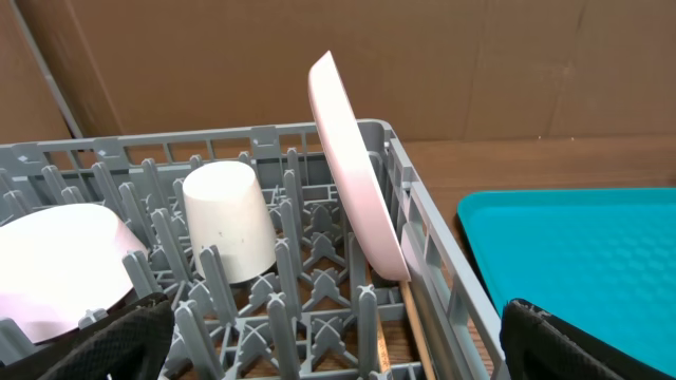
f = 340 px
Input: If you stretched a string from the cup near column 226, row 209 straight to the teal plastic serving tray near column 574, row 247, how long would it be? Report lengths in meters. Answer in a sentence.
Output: The teal plastic serving tray near column 574, row 247 lies at a distance from the cup near column 226, row 209 of about 0.339 m.
